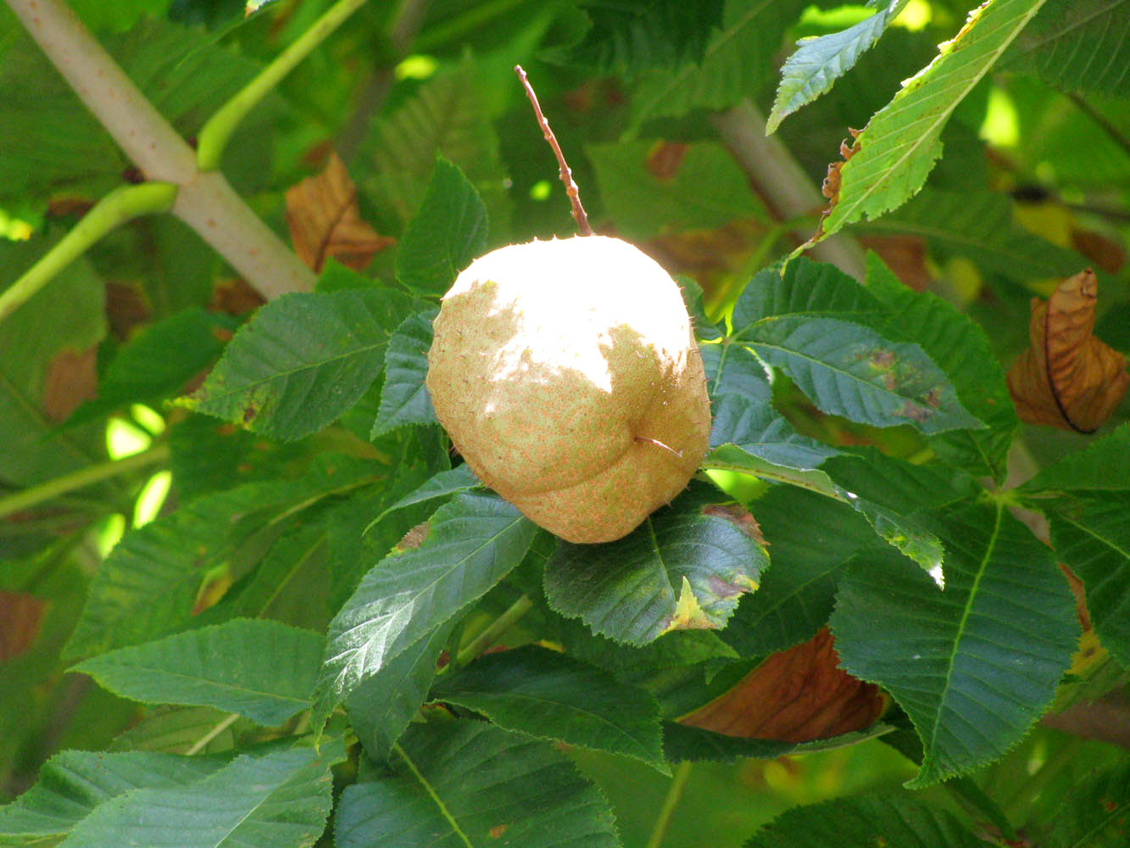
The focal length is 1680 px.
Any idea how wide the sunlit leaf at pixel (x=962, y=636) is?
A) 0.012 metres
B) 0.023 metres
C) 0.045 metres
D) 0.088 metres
C
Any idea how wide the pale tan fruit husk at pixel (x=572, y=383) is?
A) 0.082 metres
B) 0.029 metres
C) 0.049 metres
C
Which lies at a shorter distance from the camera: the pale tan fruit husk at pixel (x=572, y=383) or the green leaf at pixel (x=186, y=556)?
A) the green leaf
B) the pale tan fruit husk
B
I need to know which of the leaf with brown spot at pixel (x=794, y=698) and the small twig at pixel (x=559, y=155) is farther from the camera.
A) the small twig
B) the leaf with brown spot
B
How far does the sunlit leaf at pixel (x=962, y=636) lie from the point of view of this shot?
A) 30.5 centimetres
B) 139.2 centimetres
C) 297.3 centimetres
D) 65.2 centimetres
A
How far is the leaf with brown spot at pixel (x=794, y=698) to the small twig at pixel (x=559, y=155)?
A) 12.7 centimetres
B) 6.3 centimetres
A
